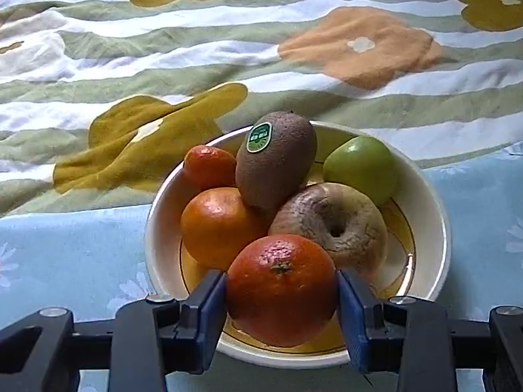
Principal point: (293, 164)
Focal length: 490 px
Suppose the camera sits at the origin with axes x forward, y left, z up. Where, in centimetres, is the kiwi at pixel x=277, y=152?
(29.0, 0.3, 1.1)
Find the apple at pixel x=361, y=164 in the camera frame (x forward, y left, z up) and report its coordinates in centimetres.
(32.7, -5.3, 0.4)
